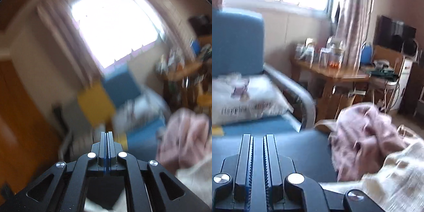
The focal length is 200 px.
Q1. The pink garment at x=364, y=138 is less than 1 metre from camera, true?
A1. yes

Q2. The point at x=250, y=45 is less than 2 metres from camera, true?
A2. yes

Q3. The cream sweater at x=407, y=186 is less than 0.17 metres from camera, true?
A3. no

